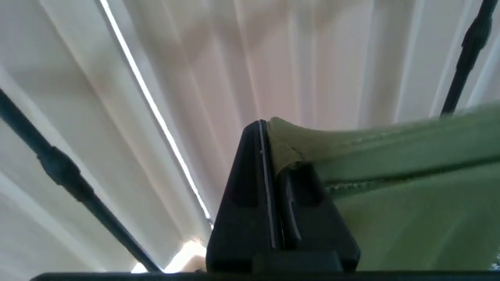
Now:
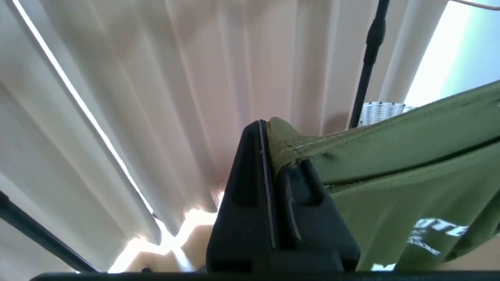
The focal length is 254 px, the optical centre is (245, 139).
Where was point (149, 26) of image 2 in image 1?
[220, 33]
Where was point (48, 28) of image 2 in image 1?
[132, 38]
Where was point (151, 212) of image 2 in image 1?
[208, 217]
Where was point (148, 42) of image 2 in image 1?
[218, 49]
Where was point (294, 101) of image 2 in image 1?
[363, 111]
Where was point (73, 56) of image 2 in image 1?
[150, 63]
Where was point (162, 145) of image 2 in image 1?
[223, 151]
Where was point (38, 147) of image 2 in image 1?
[115, 147]
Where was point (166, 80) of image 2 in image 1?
[232, 86]
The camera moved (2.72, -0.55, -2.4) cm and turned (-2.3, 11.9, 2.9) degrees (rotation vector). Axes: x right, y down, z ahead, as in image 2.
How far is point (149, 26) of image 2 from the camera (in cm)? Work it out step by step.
Same point in image 1: (220, 33)
Lens distortion: small
With the camera's turn undone = (220, 33) rotated by (2.3, -11.9, -2.9) degrees = (158, 18)
Parallax in x = 158 - 149 = 9 px, too small to triangulate
Depth by eye ≈ 55.8 cm
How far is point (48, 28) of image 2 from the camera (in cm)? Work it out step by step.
Same point in image 1: (132, 38)
Lens distortion: small
With the camera's turn undone = (132, 38) rotated by (2.3, -11.9, -2.9) degrees = (52, 20)
Parallax in y = 20 - 28 = -8 px, too small to triangulate
Depth by eye ≈ 47.9 cm
